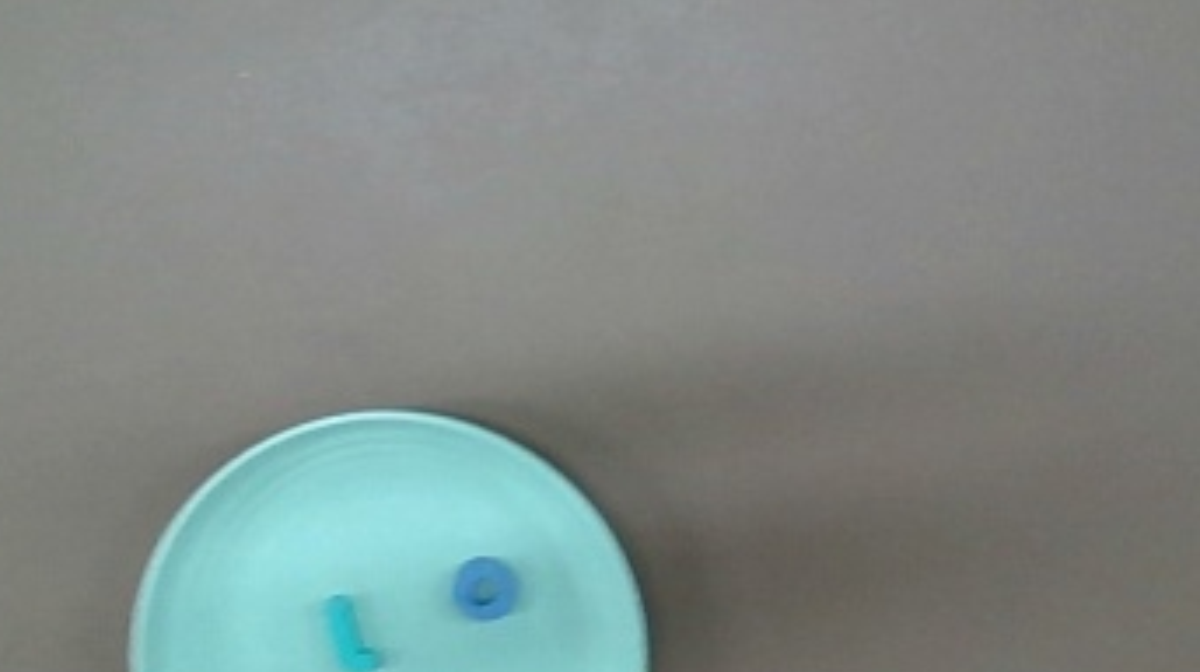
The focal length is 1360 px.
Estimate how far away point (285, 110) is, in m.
0.533
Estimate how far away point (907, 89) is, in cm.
53.7
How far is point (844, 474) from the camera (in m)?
0.546
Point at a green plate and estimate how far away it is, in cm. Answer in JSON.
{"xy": [309, 565], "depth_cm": 53.8}
